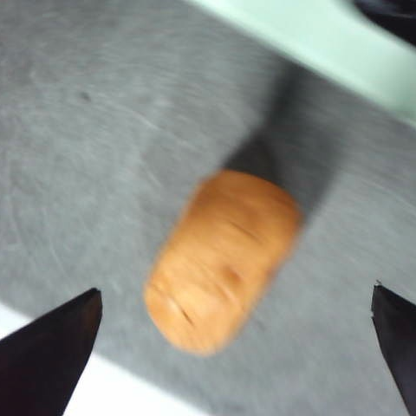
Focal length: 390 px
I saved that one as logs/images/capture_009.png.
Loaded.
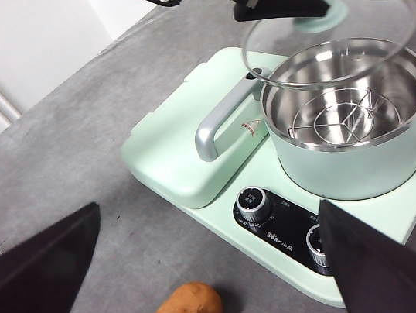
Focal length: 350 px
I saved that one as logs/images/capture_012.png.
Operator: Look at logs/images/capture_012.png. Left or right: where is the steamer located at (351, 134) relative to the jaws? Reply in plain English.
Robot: With the gripper as reference, the steamer located at (351, 134) sits to the right.
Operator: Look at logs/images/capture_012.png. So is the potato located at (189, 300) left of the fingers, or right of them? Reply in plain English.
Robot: To grasp the potato located at (189, 300), the jaws have to slide left.
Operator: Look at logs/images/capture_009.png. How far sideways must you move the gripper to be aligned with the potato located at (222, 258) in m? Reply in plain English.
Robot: Taken left-right from the claw, the potato located at (222, 258) is located 0.007 meters left.
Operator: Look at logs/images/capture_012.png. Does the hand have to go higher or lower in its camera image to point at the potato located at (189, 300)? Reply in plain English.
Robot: To point right at the potato located at (189, 300), the image-frame shift for the gripper is down.
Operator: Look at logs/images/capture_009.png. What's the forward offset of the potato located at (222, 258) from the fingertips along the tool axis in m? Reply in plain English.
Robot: The forward distance from the fingertips along the gripper's pointing direction to the potato located at (222, 258) is 0.032 meters.
